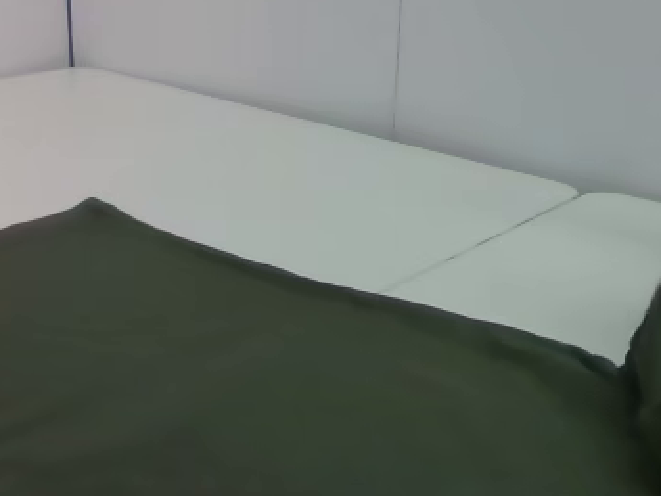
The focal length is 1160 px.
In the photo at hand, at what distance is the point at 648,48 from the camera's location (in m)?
0.870

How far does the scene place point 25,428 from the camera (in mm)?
528

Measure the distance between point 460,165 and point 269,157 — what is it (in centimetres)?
15.7

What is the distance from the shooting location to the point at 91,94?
3.619 feet

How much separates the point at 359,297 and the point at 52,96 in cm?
51.4

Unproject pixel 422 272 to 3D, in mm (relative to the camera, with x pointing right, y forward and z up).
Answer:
(58, 732, -16)

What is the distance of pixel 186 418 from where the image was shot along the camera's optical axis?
540 mm

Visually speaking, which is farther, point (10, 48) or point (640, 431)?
point (10, 48)

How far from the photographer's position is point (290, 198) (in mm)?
861

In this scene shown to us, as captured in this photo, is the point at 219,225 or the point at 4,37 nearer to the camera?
the point at 219,225

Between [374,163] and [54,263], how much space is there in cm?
32.2

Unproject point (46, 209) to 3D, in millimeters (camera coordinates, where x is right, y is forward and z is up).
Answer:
(-189, 805, 25)

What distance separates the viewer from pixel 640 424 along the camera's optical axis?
50.7 centimetres

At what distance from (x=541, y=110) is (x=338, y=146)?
0.176 metres

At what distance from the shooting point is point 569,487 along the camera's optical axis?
0.490 m

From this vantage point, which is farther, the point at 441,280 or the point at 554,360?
the point at 441,280

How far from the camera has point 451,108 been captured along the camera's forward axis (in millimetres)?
986

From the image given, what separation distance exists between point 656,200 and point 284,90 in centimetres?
36.1

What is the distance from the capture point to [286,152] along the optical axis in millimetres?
968

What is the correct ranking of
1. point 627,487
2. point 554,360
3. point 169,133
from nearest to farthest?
point 627,487 < point 554,360 < point 169,133

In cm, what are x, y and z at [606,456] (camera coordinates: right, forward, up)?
(12.4, 51.4, -9.4)

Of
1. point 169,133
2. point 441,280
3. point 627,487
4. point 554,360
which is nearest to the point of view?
point 627,487

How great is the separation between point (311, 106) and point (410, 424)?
57.0 centimetres
